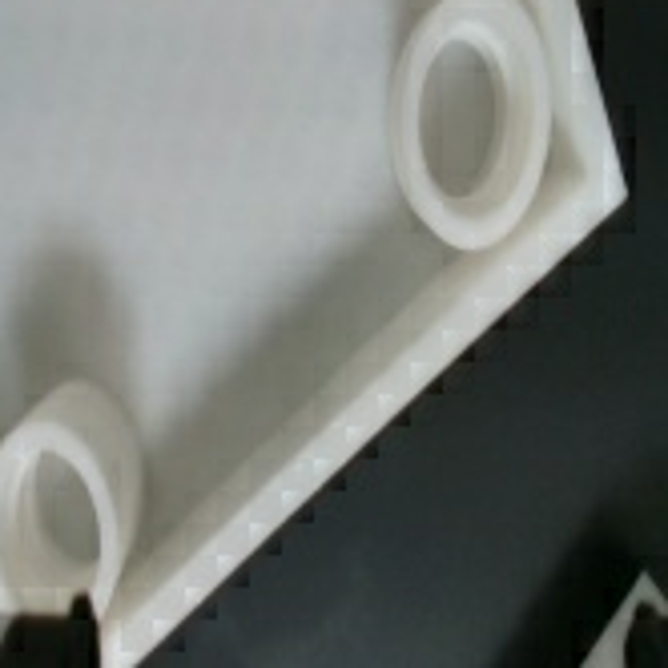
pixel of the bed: Not visible.
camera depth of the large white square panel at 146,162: 168 mm.
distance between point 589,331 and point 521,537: 38 mm.
